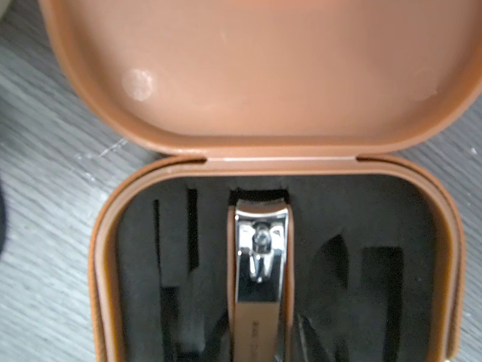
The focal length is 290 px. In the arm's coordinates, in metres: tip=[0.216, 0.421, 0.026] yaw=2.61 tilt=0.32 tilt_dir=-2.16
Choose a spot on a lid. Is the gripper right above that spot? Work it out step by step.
Lid: at (275, 26)
Where the gripper would land: (274, 330)
Gap right in the image ≈ 0.000 m
Gap up in the image ≈ 0.083 m
Image right, in the arm's axes = (cos(yaw), sin(yaw)) = (cos(2.61), sin(2.61)) = (-0.862, 0.507)
Image up, in the arm's axes = (-sin(yaw), cos(yaw)) = (-0.507, -0.862)
Move = gap right * image right + gap up * image up = 0.000 * (-0.862, 0.507) + 0.083 * (-0.507, -0.862) = (-0.042, -0.072) m
Goal = tip + move = (0.216, 0.421) + (-0.042, -0.072) = (0.174, 0.349) m
Distance to move = sqrt((-0.042)^2 + (-0.072)^2) = 0.083 m
Lined up (within 0.02 m)? 0.083 >= 0.02, so no
